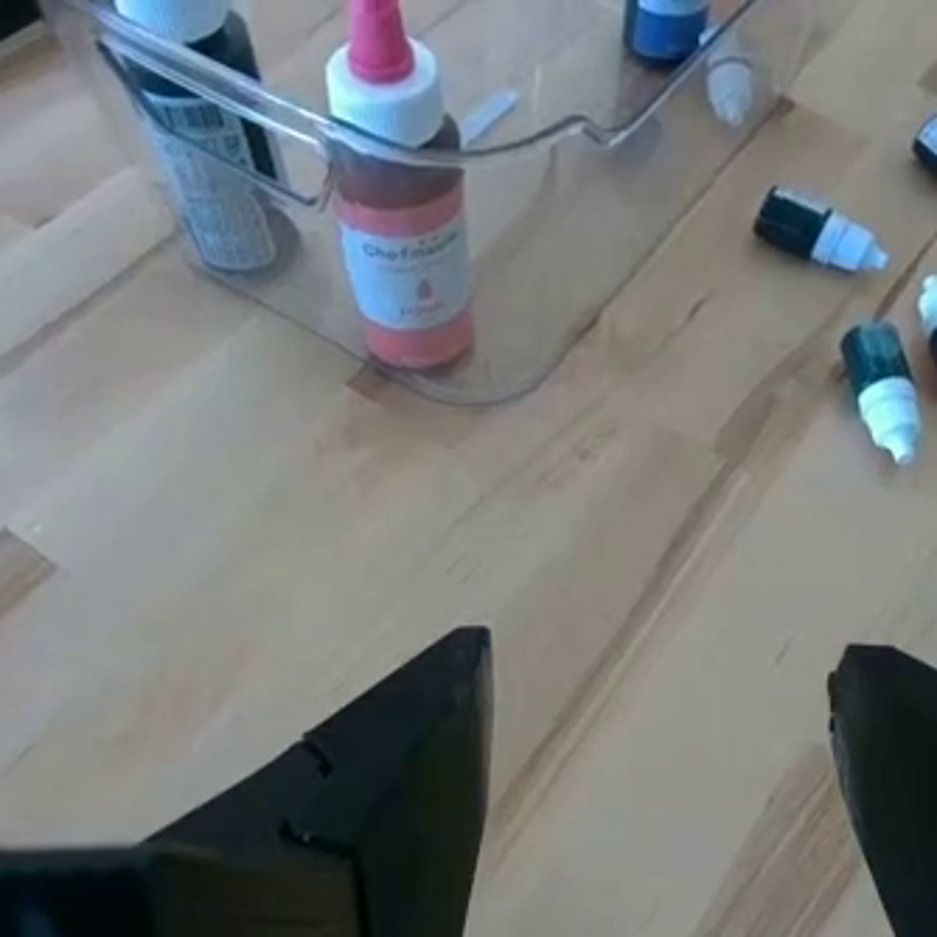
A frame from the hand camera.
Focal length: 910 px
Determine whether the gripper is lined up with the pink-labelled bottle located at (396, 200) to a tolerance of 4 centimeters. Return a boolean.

False

